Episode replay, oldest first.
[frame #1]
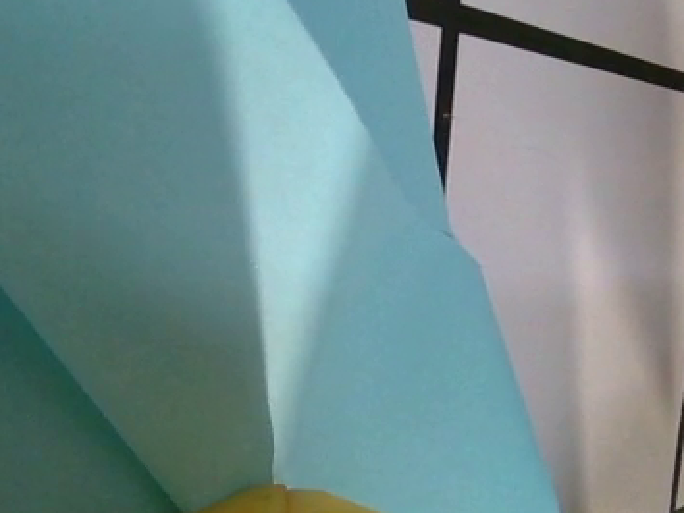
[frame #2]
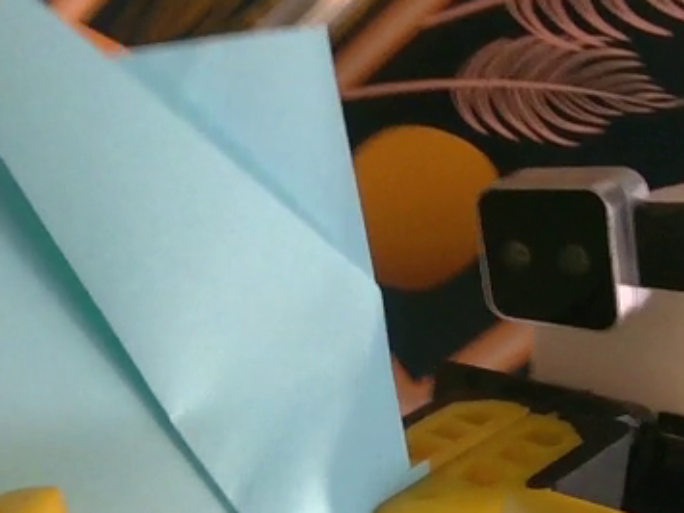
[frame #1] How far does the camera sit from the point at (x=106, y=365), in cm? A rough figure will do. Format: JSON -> {"answer_cm": 7}
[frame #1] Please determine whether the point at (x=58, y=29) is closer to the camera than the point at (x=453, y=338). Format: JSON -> {"answer": true}
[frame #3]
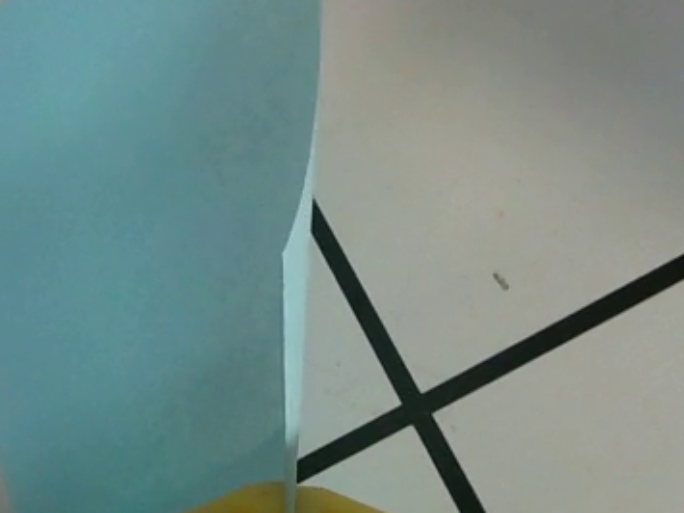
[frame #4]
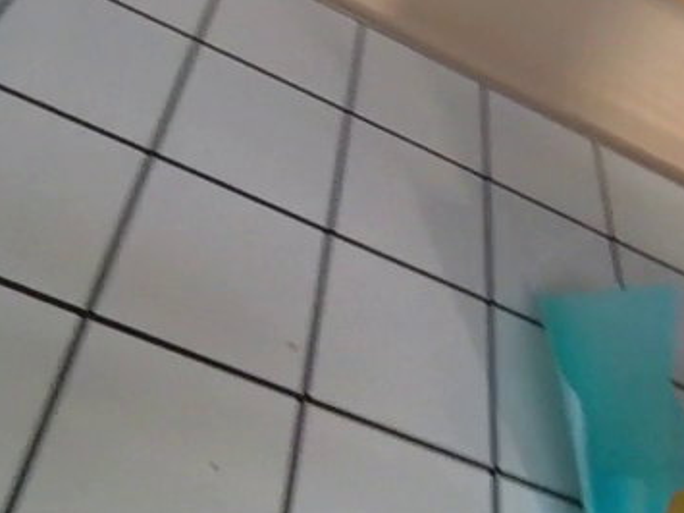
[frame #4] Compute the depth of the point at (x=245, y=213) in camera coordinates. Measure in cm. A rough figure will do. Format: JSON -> {"answer_cm": 38}
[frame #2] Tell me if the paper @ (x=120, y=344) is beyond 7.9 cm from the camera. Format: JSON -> {"answer": true}
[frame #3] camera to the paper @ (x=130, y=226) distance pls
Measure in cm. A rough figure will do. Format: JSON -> {"answer_cm": 16}
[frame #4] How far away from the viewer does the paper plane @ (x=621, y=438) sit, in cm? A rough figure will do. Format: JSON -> {"answer_cm": 39}
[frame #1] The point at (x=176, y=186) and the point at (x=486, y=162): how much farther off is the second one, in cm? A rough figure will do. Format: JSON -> {"answer_cm": 4}
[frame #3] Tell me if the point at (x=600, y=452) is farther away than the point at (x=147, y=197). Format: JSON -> {"answer": false}
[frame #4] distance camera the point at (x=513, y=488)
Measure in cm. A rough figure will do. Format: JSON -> {"answer_cm": 36}
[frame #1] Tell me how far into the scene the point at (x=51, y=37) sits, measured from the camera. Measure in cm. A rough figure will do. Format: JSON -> {"answer_cm": 6}
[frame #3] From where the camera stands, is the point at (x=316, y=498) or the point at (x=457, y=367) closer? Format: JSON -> {"answer": "point at (x=316, y=498)"}
